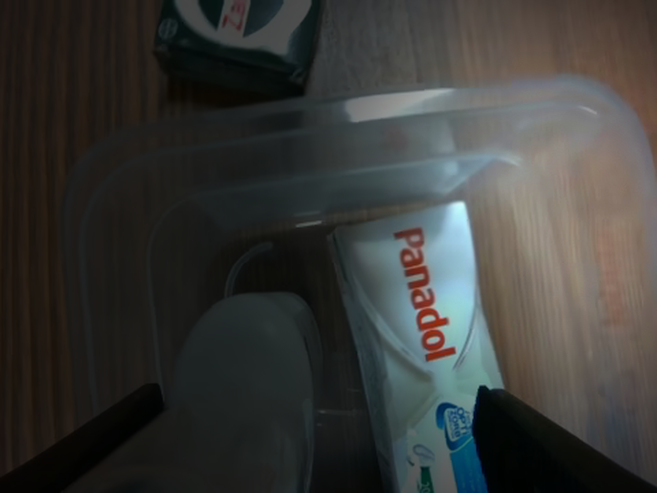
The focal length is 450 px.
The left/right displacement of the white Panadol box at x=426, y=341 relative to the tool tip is 0.033 metres right.
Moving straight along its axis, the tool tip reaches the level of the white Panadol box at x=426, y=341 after 0.059 metres.
